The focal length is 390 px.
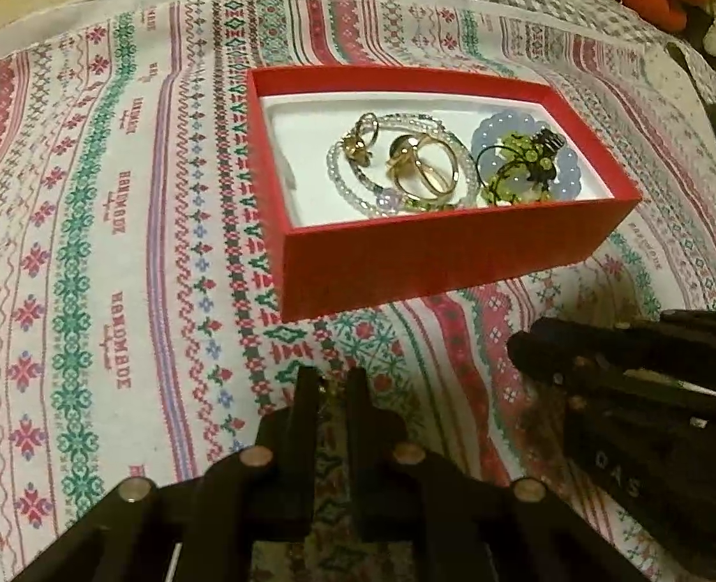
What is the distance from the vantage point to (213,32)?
0.24 meters

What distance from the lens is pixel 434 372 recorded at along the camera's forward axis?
0.15 metres

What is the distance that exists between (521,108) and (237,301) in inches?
7.36

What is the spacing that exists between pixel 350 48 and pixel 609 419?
0.31m

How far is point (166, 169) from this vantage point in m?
0.17

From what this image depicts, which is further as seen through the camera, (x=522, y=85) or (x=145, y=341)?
(x=522, y=85)

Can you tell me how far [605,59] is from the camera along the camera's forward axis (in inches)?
14.22

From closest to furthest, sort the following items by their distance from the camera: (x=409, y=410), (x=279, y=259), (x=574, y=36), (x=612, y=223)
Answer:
1. (x=279, y=259)
2. (x=409, y=410)
3. (x=612, y=223)
4. (x=574, y=36)

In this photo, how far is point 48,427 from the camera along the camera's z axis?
0.11 meters

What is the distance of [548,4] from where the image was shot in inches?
14.68

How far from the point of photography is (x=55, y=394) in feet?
0.39

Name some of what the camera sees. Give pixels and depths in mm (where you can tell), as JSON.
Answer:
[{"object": "blue bead bracelet", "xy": [570, 178]}, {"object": "clear bead bracelet", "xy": [346, 178]}, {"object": "patterned cloth", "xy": [90, 275], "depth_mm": 143}]

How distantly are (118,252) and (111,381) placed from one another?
0.191ft

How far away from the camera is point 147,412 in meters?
0.12

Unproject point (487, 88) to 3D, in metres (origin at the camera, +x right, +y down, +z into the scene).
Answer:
(0.073, -0.110, 0.187)

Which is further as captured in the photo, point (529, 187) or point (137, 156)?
point (137, 156)

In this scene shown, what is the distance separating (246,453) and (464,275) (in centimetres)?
11.8

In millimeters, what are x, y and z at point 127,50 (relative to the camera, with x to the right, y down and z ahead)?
(-179, -191, 228)
